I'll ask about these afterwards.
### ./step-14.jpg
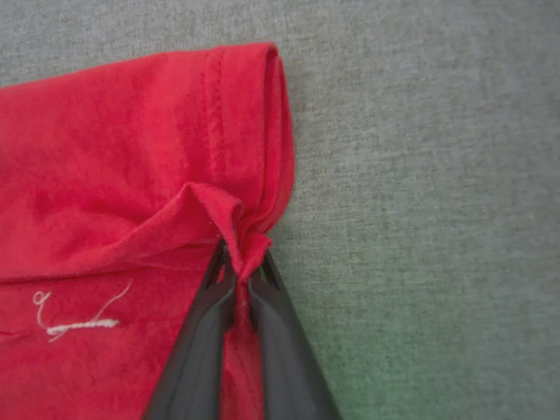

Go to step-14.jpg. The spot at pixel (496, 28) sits 10.5 centimetres from the camera.
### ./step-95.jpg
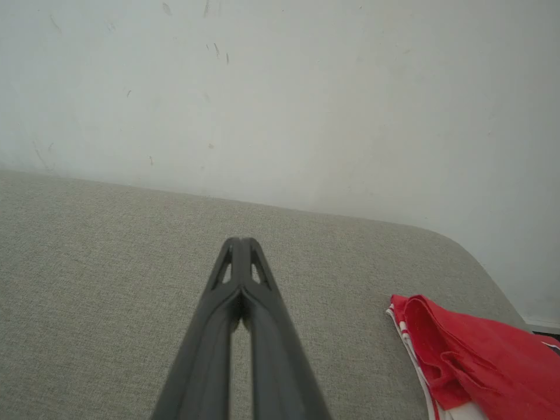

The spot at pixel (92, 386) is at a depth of 19.0 centimetres.
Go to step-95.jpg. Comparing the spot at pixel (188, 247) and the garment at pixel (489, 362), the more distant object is the spot at pixel (188, 247).
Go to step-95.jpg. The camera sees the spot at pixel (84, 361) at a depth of 20.2 centimetres.
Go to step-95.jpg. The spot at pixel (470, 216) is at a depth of 59.8 centimetres.
